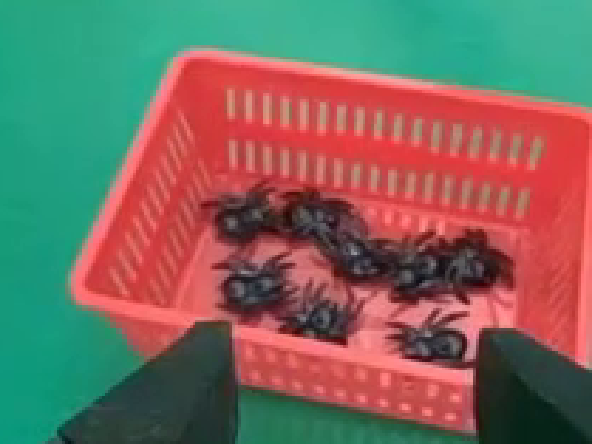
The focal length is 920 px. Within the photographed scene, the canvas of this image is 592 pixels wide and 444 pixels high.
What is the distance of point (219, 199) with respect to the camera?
0.361 m

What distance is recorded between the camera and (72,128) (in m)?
0.398

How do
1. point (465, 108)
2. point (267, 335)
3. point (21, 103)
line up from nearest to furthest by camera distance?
1. point (267, 335)
2. point (465, 108)
3. point (21, 103)

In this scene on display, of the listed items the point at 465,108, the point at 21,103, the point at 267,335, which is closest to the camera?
the point at 267,335

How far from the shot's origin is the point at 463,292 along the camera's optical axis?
1.104 feet

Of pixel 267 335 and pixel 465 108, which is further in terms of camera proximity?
pixel 465 108

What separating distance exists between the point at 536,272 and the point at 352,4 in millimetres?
180

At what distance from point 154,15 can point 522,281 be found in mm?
222

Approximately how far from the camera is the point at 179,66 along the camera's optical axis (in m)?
0.332

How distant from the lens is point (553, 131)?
1.050 ft

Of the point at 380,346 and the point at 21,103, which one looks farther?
the point at 21,103

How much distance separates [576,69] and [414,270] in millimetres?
143

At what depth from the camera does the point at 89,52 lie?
1.408 feet

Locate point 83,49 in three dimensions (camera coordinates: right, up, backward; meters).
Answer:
(-0.101, 0.082, -0.431)

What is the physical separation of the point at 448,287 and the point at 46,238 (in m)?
0.157

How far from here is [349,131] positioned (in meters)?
0.344

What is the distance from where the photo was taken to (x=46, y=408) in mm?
316

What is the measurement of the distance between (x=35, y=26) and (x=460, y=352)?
260 millimetres

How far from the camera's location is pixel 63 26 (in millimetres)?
441

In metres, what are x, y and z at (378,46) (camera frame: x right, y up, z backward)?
(0.038, 0.082, -0.427)

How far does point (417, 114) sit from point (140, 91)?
0.142m

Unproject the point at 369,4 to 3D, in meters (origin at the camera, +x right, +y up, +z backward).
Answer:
(0.035, 0.106, -0.446)
